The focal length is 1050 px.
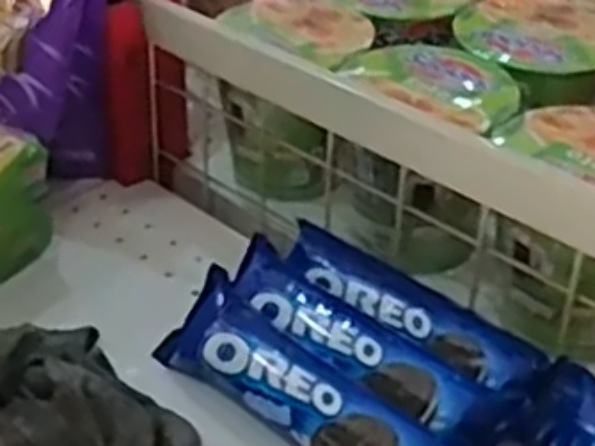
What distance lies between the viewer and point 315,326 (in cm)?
56.0

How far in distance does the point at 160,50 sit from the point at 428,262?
0.229m

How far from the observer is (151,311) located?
62.7 cm

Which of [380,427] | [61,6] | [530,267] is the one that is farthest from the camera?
[61,6]

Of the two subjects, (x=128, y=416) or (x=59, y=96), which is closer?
(x=128, y=416)

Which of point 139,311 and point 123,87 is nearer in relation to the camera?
point 139,311

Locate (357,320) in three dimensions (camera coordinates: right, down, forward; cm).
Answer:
(3.2, 5.2, 56.1)

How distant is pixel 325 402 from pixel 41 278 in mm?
233

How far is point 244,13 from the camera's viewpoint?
0.711 metres

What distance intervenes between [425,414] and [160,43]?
1.040ft

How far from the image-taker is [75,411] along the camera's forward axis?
0.475 m

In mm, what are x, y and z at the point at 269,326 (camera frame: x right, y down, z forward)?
(-15, 53, 547)

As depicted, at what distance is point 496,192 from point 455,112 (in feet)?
0.212

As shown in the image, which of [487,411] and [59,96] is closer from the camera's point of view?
[487,411]

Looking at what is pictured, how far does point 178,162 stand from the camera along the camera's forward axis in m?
0.762

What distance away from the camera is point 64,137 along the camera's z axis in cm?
72.4

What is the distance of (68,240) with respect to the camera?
68.3cm

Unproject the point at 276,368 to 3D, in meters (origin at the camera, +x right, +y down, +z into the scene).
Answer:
(-0.011, 0.073, 0.529)

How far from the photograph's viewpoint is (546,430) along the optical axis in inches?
20.80

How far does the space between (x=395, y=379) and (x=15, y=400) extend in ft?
0.614

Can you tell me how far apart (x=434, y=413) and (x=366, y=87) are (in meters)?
0.210

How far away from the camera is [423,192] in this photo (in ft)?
2.041

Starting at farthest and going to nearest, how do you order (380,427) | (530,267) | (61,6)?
(61,6) > (530,267) > (380,427)
